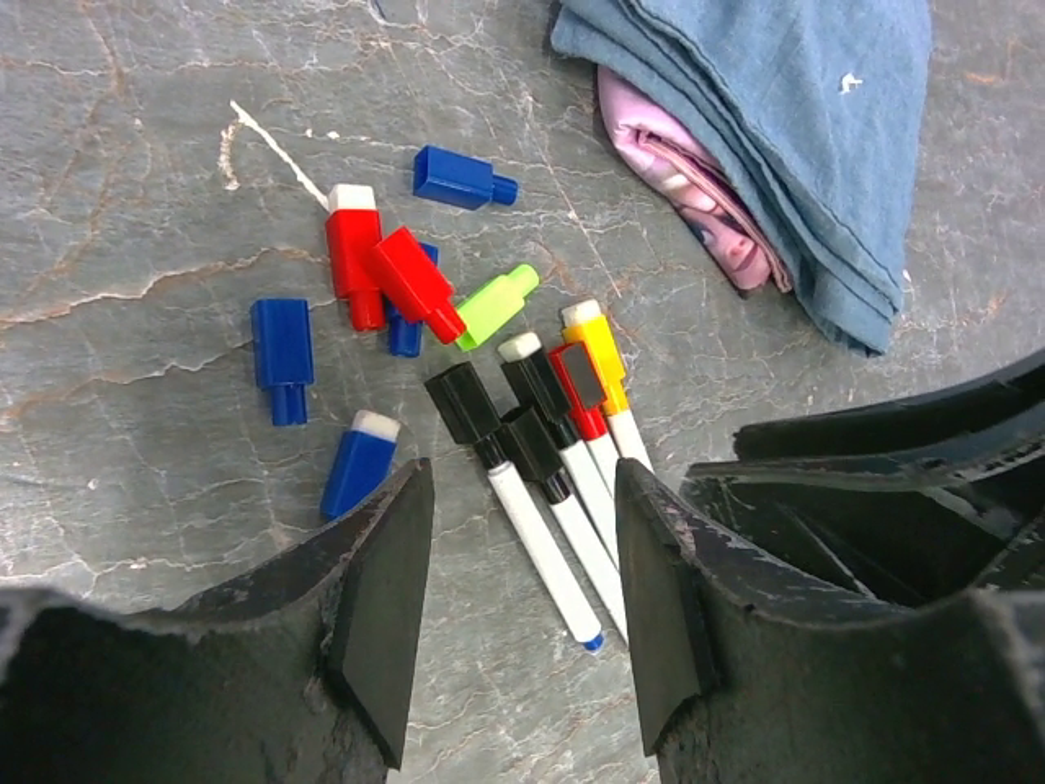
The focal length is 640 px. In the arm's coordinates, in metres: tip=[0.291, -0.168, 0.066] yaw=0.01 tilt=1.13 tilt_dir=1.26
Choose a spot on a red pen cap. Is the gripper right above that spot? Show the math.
Red pen cap: pixel (572, 360)
Where the gripper would land: (424, 478)
Gap right in the picture ≈ 0.047 m
Gap up in the picture ≈ 0.039 m
Picture right, in the arm's axes = (cos(yaw), sin(yaw)) = (cos(0.01), sin(0.01)) = (1.000, 0.010)
Picture up, in the arm's axes = (-sin(yaw), cos(yaw)) = (-0.010, 1.000)
Move = gap right × picture right + gap up × picture up = 0.047 × (1.000, 0.010) + 0.039 × (-0.010, 1.000) = (0.047, 0.039) m
Target = tip + move = (0.291, -0.168) + (0.047, 0.039) = (0.338, -0.129) m
Length of the move = √(0.047² + 0.039²) = 0.061 m
Lined up (within 0.02 m)? 0.061 ≥ 0.02, so no
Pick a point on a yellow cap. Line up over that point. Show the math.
Yellow cap: pixel (585, 327)
Where the gripper would land: (424, 478)
Gap right in the picture ≈ 0.054 m
Gap up in the picture ≈ 0.050 m
Picture right, in the arm's axes = (cos(yaw), sin(yaw)) = (cos(0.01), sin(0.01)) = (1.000, 0.010)
Picture up, in the arm's axes = (-sin(yaw), cos(yaw)) = (-0.010, 1.000)
Move = gap right × picture right + gap up × picture up = 0.054 × (1.000, 0.010) + 0.050 × (-0.010, 1.000) = (0.053, 0.051) m
Target = tip + move = (0.291, -0.168) + (0.053, 0.051) = (0.344, -0.117) m
Length of the move = √(0.053² + 0.051²) = 0.074 m
Lined up before the move (within 0.02 m)? 0.074 ≥ 0.02, so no
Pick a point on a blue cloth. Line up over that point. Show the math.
Blue cloth: pixel (818, 159)
Where the gripper would land: (424, 478)
Gap right in the picture ≈ 0.152 m
Gap up in the picture ≈ 0.128 m
Picture right, in the arm's axes = (cos(yaw), sin(yaw)) = (cos(0.01), sin(0.01)) = (1.000, 0.010)
Picture up, in the arm's axes = (-sin(yaw), cos(yaw)) = (-0.010, 1.000)
Move = gap right × picture right + gap up × picture up = 0.152 × (1.000, 0.010) + 0.128 × (-0.010, 1.000) = (0.151, 0.130) m
Target = tip + move = (0.291, -0.168) + (0.151, 0.130) = (0.442, -0.038) m
Length of the move = √(0.151² + 0.130²) = 0.199 m
Lined up before the move (within 0.02 m)? 0.199 ≥ 0.02, so no
